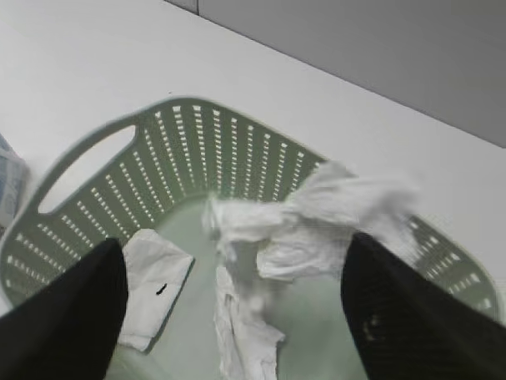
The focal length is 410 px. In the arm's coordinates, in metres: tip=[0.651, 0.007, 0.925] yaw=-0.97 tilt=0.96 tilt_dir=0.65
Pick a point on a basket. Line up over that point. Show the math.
Basket: pixel (193, 148)
Going straight down, the gripper lands at: (251, 345)
Error right in the picture ~ -0.031 m
Error up in the picture ~ 0.110 m
Picture right, in the arm's axes = (cos(yaw), sin(yaw)) = (cos(-0.97), sin(-0.97)) = (0.565, -0.825)
Picture up, in the arm's axes = (-sin(yaw), cos(yaw)) = (0.825, 0.565)
Move = error right * picture right + error up * picture up = -0.031 * (0.565, -0.825) + 0.110 * (0.825, 0.565) = (0.073, 0.088) m
New position = tip + move = (0.651, 0.007) + (0.073, 0.088) = (0.724, 0.095) m
Length of the move = sqrt(0.073**2 + 0.088**2) = 0.114 m
Already lined up (within 0.02 m)? 0.114 >= 0.02, so no
